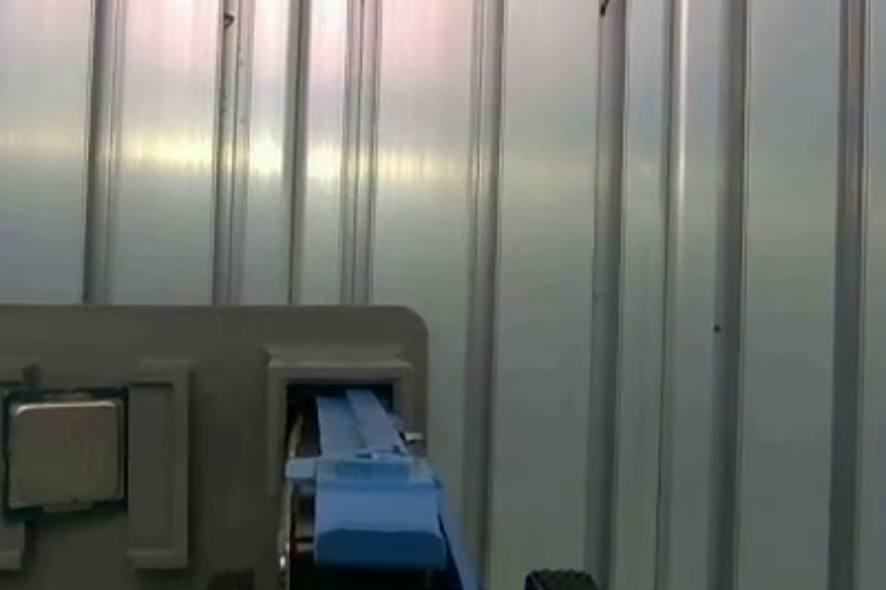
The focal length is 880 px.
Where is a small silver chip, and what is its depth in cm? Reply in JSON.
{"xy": [65, 436], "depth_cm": 25.2}
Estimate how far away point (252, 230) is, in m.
0.274
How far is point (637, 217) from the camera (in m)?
0.282
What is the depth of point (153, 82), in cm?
27.5
